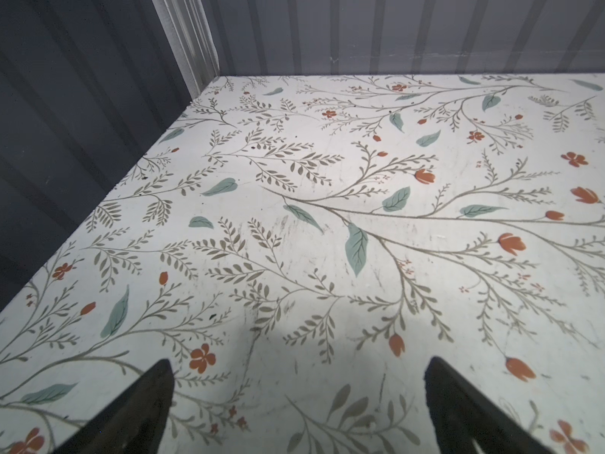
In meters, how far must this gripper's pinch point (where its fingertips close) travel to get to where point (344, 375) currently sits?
0.049

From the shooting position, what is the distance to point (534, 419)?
115 millimetres

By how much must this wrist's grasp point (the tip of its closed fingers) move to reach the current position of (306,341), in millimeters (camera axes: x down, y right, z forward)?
(10, 4, 48)

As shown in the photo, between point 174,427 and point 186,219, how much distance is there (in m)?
0.134

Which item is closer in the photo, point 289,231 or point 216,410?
point 216,410

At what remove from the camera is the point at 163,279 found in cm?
17.8

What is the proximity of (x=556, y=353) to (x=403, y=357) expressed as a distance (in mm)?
74

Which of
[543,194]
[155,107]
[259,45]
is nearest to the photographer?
[543,194]

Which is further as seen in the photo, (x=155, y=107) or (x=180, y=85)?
(x=180, y=85)

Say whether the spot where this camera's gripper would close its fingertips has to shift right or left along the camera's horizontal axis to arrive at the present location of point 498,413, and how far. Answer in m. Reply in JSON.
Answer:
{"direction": "right", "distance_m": 0.054}

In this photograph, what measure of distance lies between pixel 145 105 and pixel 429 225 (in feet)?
1.221

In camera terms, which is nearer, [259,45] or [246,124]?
[246,124]

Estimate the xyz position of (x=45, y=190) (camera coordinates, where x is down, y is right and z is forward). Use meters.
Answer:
(-0.033, -0.252, 0.244)

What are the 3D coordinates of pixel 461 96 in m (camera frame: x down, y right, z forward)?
(-0.131, 0.170, 0.276)

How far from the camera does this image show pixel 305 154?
0.801 ft

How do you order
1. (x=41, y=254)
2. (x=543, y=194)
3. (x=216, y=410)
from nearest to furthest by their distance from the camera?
(x=216, y=410) < (x=543, y=194) < (x=41, y=254)

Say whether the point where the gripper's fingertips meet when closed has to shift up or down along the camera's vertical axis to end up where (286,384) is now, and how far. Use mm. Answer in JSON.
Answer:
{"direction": "down", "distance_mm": 26}

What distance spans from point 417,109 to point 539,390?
23.9 cm

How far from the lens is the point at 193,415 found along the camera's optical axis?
0.128 metres

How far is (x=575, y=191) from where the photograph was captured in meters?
0.187

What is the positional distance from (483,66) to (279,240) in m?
0.355

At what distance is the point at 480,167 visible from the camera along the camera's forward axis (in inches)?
8.31

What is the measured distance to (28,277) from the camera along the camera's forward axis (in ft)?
0.786

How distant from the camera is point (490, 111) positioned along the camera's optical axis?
255 mm

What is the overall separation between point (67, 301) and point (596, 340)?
0.315 m

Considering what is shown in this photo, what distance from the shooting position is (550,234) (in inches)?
6.64

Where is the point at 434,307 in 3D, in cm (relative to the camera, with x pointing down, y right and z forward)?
(4.3, 7.6, 14.8)
